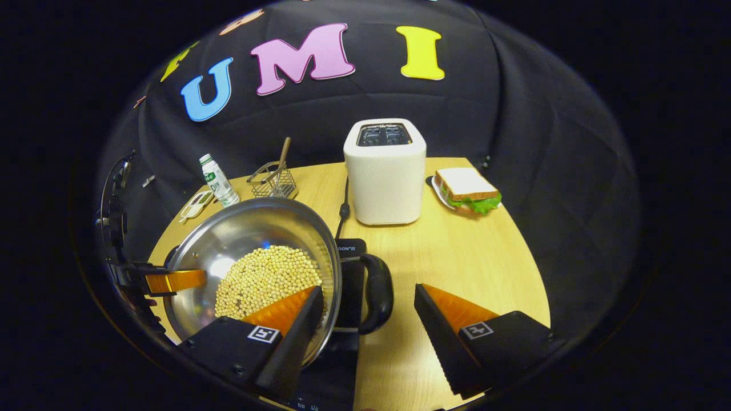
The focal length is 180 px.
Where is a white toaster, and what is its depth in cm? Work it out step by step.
Position in the image: (384, 172)
Endpoints: (347, 171), (425, 171)
Size in the image = 425 - 347 = 78 px
Real size: about 11.9 cm
Distance = focal length * real size / size in the image = 180 * 11.9 / 78 = 27.5 cm
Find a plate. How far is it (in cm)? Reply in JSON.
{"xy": [440, 195], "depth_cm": 38.1}
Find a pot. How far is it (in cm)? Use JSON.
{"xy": [251, 234], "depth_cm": 26.1}
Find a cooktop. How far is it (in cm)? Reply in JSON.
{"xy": [349, 248], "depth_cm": 26.1}
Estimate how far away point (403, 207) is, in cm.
31.1
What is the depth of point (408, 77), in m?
0.489
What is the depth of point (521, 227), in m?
0.655
